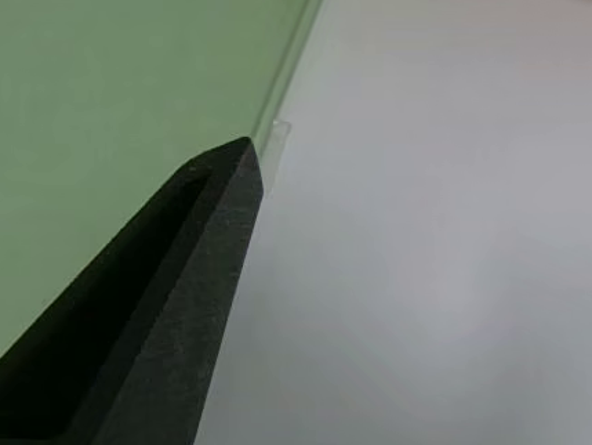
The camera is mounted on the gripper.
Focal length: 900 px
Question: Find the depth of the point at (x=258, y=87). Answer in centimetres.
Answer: 32.7 centimetres

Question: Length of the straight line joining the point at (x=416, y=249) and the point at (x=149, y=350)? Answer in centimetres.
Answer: 21.3 centimetres

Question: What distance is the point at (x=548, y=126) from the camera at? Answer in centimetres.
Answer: 31.1 centimetres

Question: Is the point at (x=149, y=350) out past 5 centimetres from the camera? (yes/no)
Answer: yes

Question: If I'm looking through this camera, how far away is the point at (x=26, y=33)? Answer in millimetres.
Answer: 346 millimetres

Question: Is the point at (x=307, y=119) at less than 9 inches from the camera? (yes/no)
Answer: no

